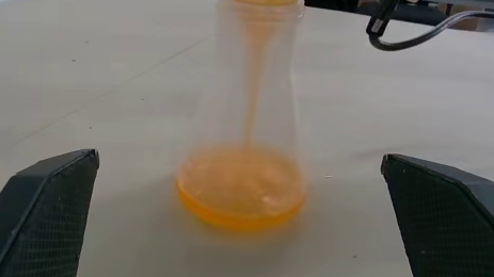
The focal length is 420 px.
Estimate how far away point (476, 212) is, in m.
0.069
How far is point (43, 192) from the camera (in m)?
0.071
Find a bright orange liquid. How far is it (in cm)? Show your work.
Location: (241, 192)
Endpoints: (177, 187), (303, 187)
Size in pixels = 303 − 177 = 126 px
Physical size ≈ 8.1 cm
Depth = focal length × physical size ÷ size in pixels = 420 × 8.1 ÷ 126 = 27.0 cm
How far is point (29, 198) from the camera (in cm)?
6.9
